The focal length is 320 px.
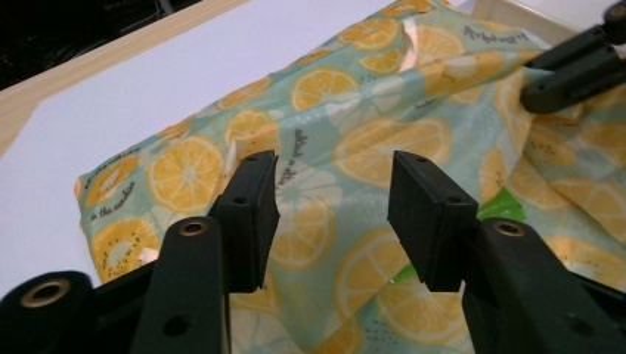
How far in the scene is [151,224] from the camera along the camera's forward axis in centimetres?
20.8

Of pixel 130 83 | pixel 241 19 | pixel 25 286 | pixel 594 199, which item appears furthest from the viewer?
pixel 241 19

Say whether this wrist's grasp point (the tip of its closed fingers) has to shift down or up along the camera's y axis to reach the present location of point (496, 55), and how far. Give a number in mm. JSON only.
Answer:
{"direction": "up", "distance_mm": 60}

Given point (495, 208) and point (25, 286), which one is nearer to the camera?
point (25, 286)

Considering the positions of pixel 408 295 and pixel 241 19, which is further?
pixel 241 19

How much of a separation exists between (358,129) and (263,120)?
3.12 inches

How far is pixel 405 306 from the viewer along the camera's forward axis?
0.174 metres

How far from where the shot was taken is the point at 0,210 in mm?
253

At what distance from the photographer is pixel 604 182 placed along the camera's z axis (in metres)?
0.178

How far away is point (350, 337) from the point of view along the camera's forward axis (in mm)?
167

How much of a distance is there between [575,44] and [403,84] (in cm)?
8.6

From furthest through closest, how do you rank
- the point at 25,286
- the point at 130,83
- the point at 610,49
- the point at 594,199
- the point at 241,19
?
the point at 241,19, the point at 130,83, the point at 594,199, the point at 610,49, the point at 25,286

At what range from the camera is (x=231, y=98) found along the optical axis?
0.248 m

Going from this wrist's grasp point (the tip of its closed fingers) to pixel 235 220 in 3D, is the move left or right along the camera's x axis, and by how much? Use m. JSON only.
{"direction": "left", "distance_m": 0.024}

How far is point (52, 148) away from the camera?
284 millimetres

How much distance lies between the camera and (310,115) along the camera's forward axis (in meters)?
0.162

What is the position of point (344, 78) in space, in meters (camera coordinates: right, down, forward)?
(0.023, -0.071, 0.231)

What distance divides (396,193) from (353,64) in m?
0.157

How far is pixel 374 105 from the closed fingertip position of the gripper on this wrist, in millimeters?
70

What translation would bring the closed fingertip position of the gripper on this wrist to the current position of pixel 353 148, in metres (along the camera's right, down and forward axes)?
(0.016, -0.010, 0.057)

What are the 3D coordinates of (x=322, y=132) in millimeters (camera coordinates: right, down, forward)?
(5, -23, 164)

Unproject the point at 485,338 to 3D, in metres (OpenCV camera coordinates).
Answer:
(0.037, 0.035, 0.069)

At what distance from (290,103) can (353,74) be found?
52 mm

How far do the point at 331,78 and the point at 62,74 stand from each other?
349 mm

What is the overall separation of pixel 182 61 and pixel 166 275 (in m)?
0.322

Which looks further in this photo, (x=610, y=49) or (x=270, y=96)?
(x=270, y=96)

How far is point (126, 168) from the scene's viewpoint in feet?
0.737
